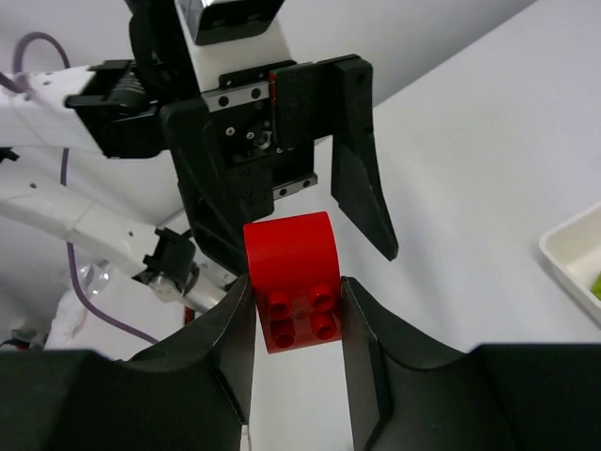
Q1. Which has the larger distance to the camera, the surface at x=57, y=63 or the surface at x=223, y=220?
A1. the surface at x=57, y=63

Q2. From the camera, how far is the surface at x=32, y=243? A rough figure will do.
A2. 951 mm

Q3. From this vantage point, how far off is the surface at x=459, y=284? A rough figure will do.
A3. 419 mm

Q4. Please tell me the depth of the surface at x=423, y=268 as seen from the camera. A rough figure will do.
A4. 454 mm

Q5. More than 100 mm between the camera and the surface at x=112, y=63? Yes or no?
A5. yes

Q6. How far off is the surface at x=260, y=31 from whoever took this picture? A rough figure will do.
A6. 204 mm

